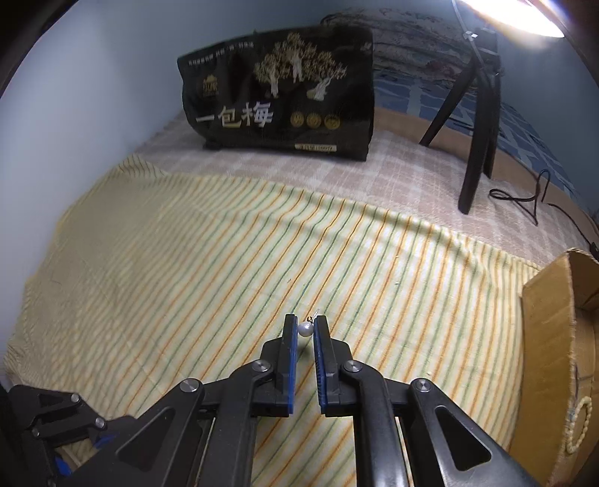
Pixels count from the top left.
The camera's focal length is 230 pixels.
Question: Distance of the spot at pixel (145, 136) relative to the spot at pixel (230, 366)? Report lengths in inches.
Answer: ~19.0 inches

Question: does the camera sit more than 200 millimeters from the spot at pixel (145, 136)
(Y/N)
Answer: Y

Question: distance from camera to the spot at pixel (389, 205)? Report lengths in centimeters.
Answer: ~19.1 centimeters

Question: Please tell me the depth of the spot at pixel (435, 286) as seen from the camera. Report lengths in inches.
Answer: ~5.6 inches

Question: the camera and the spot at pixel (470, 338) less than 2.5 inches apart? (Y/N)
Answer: N

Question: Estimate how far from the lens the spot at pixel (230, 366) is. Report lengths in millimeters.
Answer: ~129 millimeters

